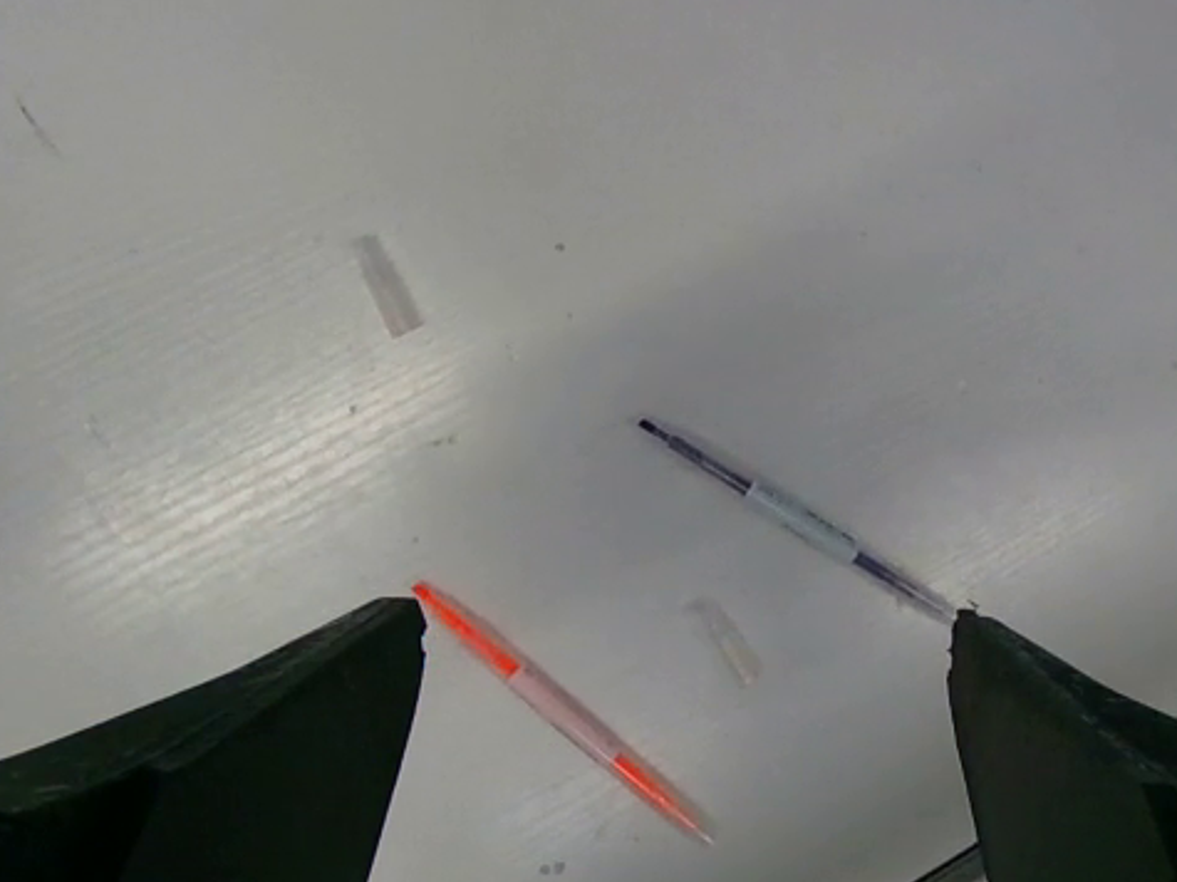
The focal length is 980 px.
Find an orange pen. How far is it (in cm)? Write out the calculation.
Pixel: (551, 702)
Edges: (415, 585), (709, 836)
Size in the image = √((709 − 415)² + (836 − 585)²) = 387 px
Actual size ≈ 14.4 cm
Depth = focal length × actual size / size in the image = 980 × 14.4 / 387 = 36.5 cm
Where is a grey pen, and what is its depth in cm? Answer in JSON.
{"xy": [771, 499], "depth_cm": 35.8}
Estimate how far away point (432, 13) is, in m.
0.314
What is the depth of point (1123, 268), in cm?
37.7
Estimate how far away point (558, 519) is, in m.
0.342
